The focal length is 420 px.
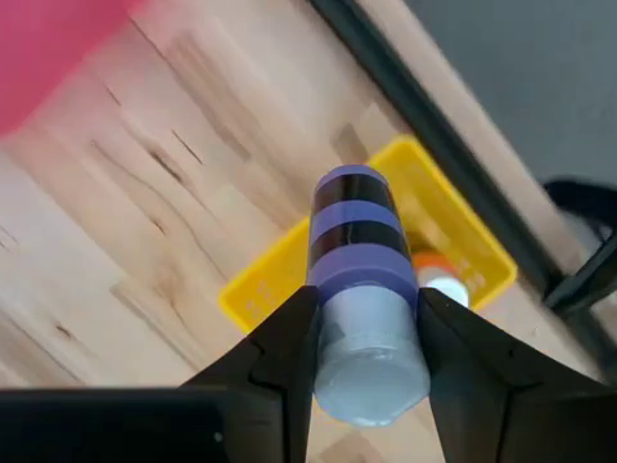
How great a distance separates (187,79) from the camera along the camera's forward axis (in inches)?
11.39

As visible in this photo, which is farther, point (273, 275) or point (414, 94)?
point (273, 275)

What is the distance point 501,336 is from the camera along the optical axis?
0.075 m

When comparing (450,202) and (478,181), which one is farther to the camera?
(478,181)

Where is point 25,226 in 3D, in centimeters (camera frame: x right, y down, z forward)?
(-21.0, -0.3, 31.9)

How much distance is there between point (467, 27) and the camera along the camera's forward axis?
1.050 m

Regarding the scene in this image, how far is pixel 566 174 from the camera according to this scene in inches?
43.77

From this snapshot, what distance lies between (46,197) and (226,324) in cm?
16.1

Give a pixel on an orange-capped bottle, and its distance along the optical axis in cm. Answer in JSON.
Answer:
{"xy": [438, 273], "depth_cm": 21.1}

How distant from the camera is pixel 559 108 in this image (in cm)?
107.9

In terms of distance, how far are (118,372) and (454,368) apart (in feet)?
1.089

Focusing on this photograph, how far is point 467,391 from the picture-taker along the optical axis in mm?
72

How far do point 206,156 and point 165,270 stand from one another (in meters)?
0.093

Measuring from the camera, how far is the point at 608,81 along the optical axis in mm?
1058

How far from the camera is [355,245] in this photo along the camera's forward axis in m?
0.108

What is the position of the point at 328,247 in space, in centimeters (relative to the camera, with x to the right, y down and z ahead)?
(0.5, 0.4, 11.2)

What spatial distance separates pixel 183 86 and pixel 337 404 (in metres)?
0.259

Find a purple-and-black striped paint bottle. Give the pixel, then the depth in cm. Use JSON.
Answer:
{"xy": [357, 238], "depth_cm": 11.0}

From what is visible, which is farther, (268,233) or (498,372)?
(268,233)
